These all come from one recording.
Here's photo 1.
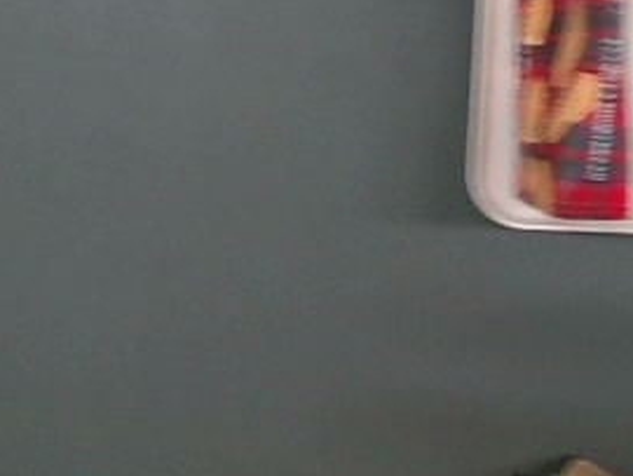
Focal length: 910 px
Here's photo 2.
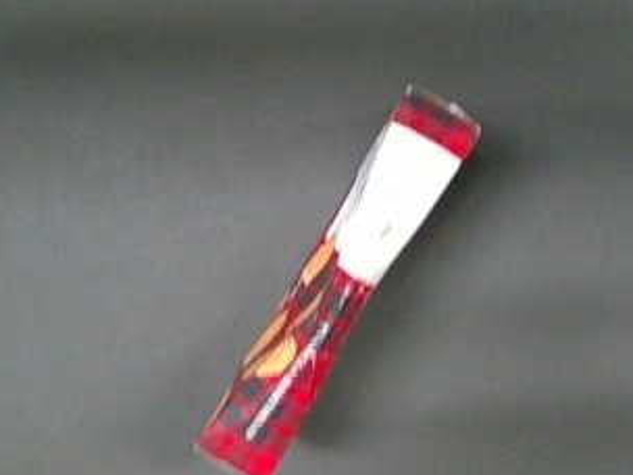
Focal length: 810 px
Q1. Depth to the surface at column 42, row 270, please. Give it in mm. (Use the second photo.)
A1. 507 mm

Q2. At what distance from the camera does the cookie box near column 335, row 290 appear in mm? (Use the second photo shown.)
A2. 386 mm

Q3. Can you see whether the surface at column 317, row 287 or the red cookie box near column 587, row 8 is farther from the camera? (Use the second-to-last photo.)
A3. The surface at column 317, row 287

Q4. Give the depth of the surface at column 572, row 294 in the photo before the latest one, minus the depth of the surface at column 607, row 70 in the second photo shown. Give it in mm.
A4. 99 mm

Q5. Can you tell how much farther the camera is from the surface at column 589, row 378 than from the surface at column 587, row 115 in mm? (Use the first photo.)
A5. 124 mm

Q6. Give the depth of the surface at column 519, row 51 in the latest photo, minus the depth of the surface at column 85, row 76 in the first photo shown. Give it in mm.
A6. -84 mm

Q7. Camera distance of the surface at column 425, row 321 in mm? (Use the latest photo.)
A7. 492 mm

